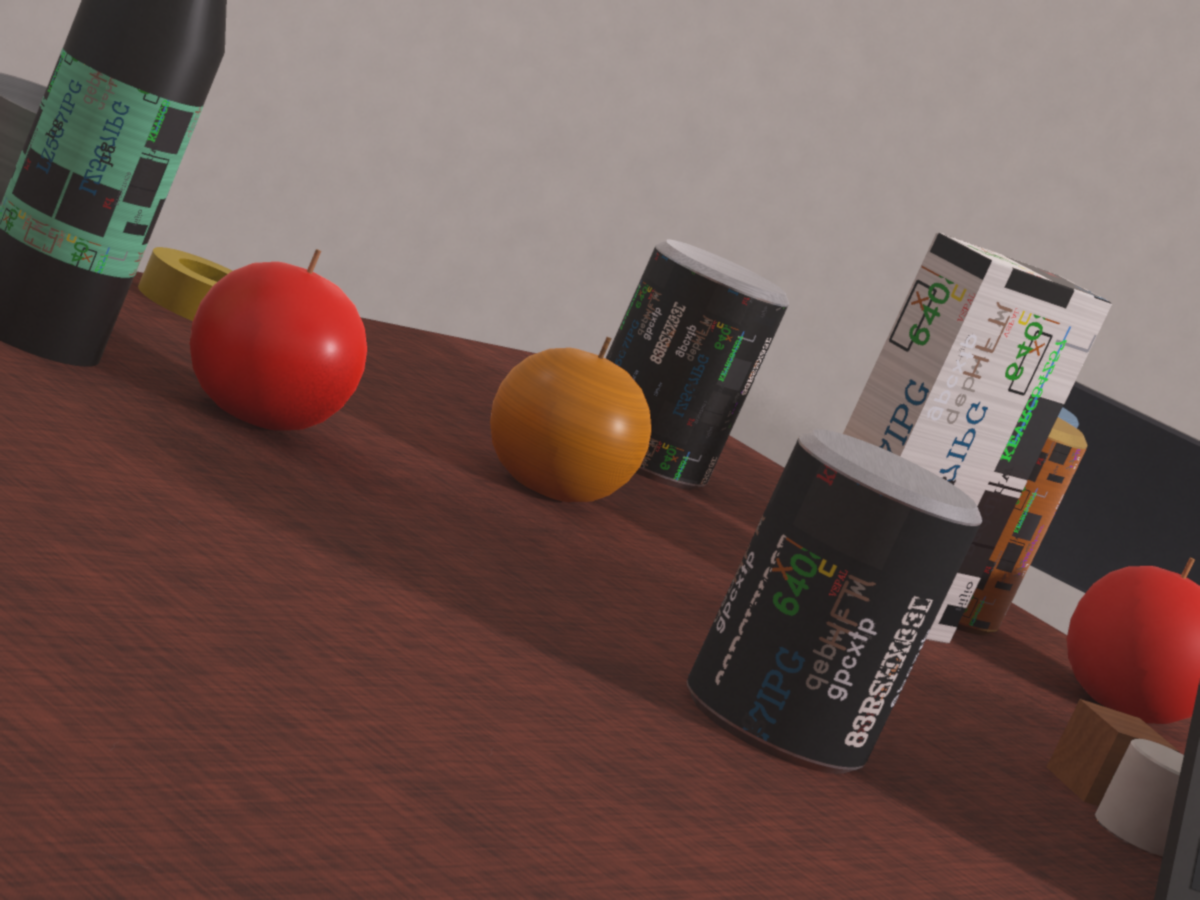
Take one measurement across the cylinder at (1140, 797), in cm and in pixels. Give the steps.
True span: about 4.3 cm
Opposite edges: (1126, 842), (1159, 744)
Span in the image = sqrt((1159 - 1126)^2 + (842 - 744)^2) = 103 px
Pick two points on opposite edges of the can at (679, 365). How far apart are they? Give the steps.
True span: about 7.2 cm
Opposite edges: (615, 337), (746, 395)
Span in the image = sqrt((746 - 615)^2 + (395 - 337)^2) = 143 px
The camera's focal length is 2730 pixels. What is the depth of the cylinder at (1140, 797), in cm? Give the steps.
Distance = focal length * true span / span in the image = 2730 * 4.3 / 103 = 114.0 cm
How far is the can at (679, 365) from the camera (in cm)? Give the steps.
Distance = focal length * true span / span in the image = 2730 * 7.2 / 143 = 137.5 cm
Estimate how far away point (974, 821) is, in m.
1.028
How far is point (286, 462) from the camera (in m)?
1.101
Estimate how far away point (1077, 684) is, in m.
1.343
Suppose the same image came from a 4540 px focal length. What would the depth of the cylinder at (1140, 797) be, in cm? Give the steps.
Distance = focal length * true span / span in the image = 4540 * 4.3 / 103 = 189.5 cm
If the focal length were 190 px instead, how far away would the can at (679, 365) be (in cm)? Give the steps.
Distance = focal length * true span / span in the image = 190 * 7.2 / 143 = 9.6 cm
